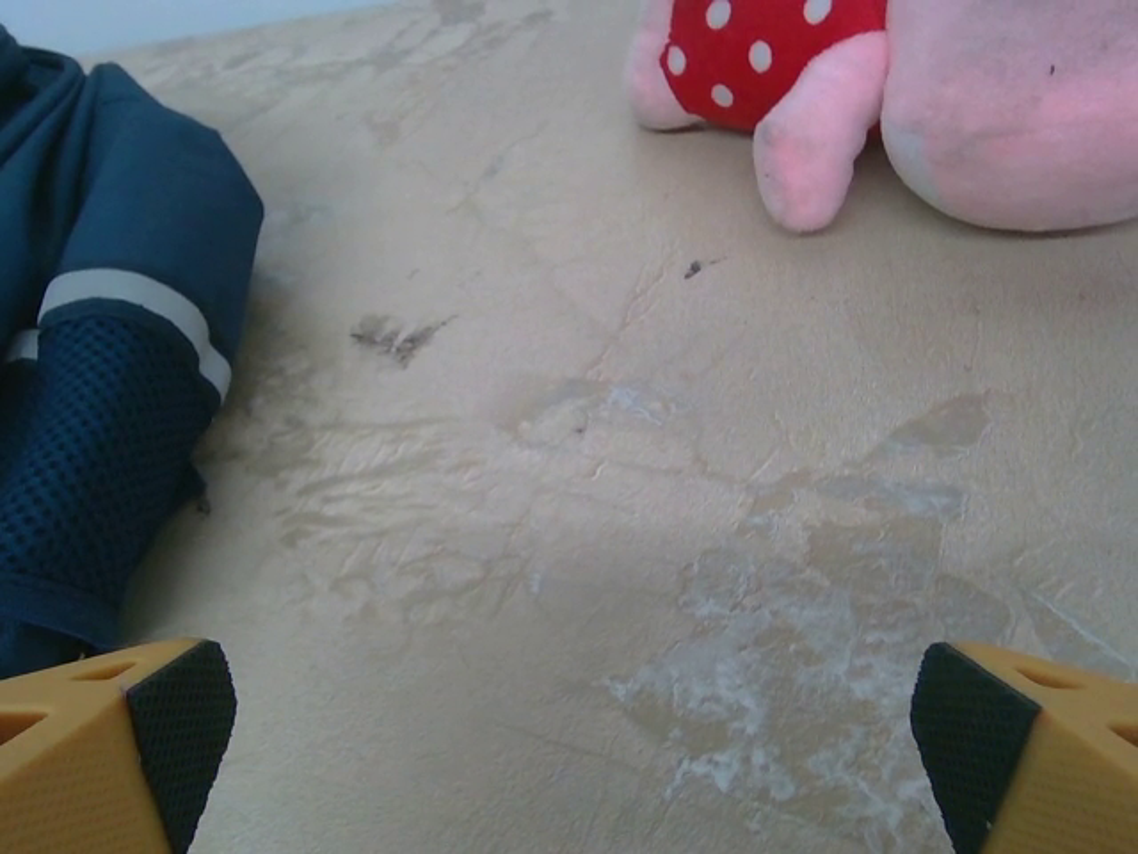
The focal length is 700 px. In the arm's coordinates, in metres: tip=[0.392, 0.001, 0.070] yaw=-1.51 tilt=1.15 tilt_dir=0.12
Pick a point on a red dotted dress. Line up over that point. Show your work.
Red dotted dress: pixel (754, 57)
Where the gripper would land: (613, 775)
Gap right in the picture ≈ 0.057 m
Gap up in the picture ≈ 0.193 m
Picture right, in the arm's axes = (cos(yaw), sin(yaw)) = (cos(-1.51), sin(-1.51)) = (0.061, -0.998)
Picture up, in the arm's axes = (-sin(yaw), cos(yaw)) = (0.998, 0.061)
Move = gap right * picture right + gap up * picture up = 0.057 * (0.061, -0.998) + 0.193 * (0.998, 0.061) = (0.196, -0.045) m
New position = tip + move = (0.392, 0.001) + (0.196, -0.045) = (0.588, -0.044) m
Distance to move = sqrt(0.196^2 + (-0.045)^2) = 0.201 m
Lined up to begin with (within 0.02 m)? 0.201 >= 0.02, so no
